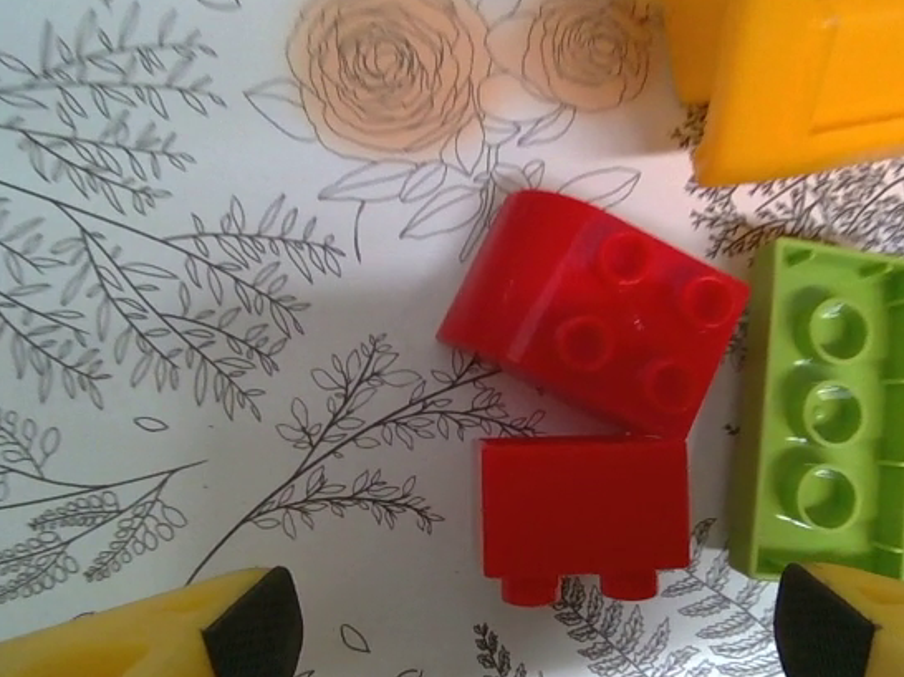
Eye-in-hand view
From the fingertips, the distance to the red lego seen at (583,305) comes to 4.8 centimetres.
Along where the gripper points, the separation between its tips and the lime green brick seen at (823,474) is 3.3 centimetres.
The lateral offset of the lime green brick seen at (823,474) from the gripper fingertips is 5.6 centimetres to the right.
